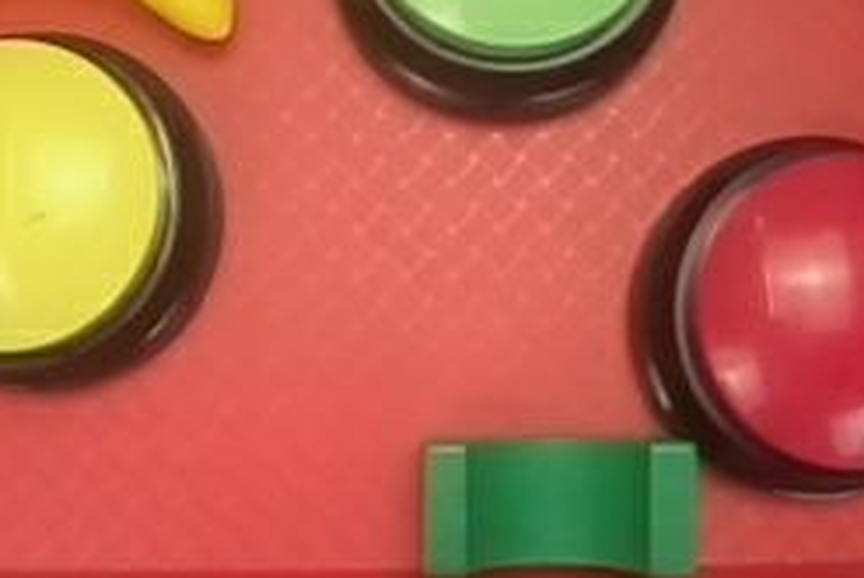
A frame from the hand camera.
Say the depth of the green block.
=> about 10.8 inches
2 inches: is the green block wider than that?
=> no
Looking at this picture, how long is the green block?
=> about 2.4 inches
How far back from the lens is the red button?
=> about 9.9 inches
